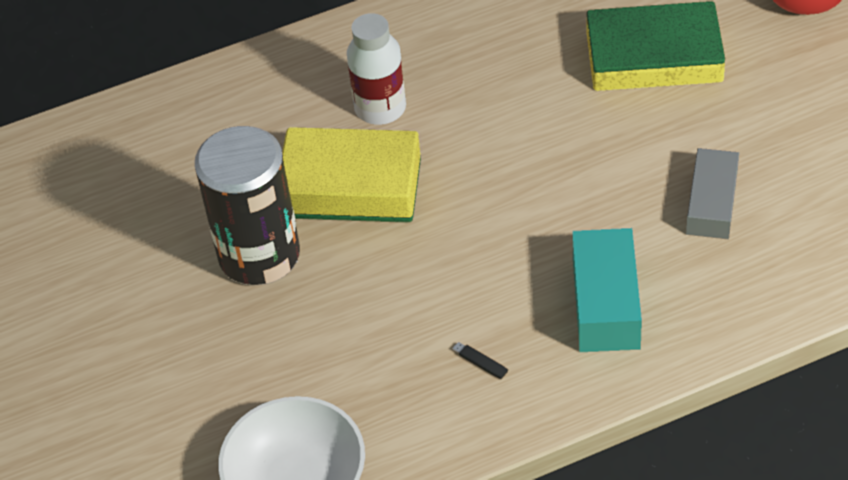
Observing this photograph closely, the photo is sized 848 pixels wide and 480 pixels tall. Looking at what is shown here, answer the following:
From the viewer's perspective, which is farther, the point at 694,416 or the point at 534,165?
the point at 694,416

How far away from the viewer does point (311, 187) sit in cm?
148.2

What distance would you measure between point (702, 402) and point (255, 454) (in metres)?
0.335

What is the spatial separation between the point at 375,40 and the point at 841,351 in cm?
110.7

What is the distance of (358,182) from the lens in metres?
1.482

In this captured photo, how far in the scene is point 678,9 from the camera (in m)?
1.586

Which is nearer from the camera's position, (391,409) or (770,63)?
(391,409)

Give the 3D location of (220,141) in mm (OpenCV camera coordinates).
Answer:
(-153, -74, 1401)

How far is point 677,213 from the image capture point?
1.485 metres

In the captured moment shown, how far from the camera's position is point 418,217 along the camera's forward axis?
1.500 m

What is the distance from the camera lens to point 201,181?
1385mm

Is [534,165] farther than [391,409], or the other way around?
[534,165]

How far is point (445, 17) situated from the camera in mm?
1640

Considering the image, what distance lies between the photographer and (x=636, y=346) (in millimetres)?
1402

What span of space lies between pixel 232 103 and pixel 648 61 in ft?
1.163

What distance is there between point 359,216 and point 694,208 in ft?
0.874

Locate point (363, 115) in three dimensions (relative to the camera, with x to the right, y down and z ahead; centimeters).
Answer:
(-5.1, -10.4, 156.3)

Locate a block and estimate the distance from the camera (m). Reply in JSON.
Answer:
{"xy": [606, 290], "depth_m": 1.395}
